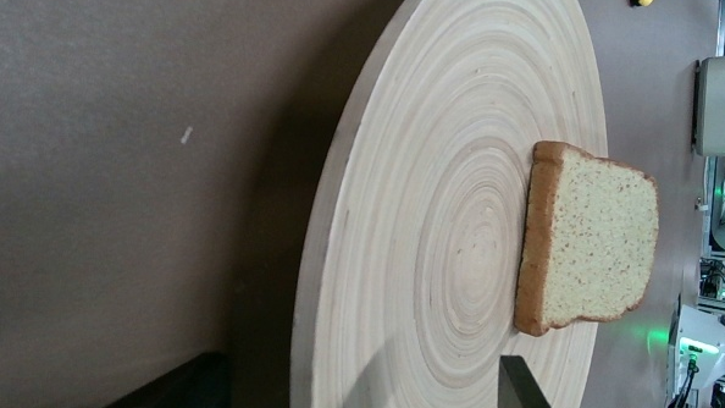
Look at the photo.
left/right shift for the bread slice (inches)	5 right
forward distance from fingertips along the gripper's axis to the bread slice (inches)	6
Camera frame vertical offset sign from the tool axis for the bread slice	up
